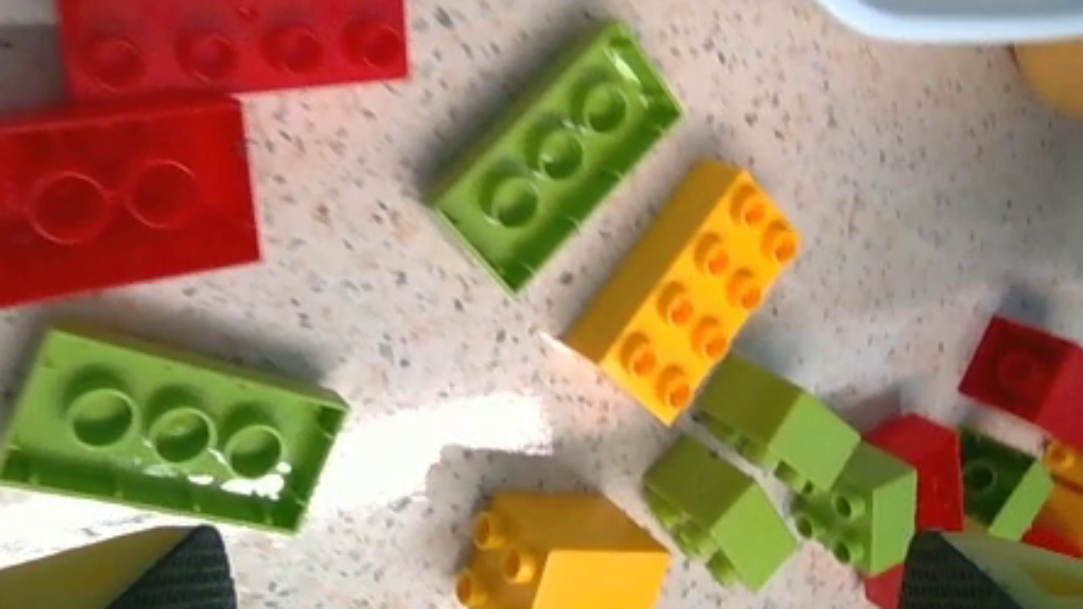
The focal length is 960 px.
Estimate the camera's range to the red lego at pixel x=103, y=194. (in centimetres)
Approximately 16.8 centimetres.

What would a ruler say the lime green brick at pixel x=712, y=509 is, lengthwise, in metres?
Maybe 0.043 metres.

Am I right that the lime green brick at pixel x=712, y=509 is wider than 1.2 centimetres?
Yes.

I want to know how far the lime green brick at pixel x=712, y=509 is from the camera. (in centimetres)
Roughly 25.6 centimetres from the viewpoint.

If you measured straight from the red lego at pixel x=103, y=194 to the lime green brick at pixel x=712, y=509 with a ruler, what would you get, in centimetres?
I'd say 17.2 centimetres.

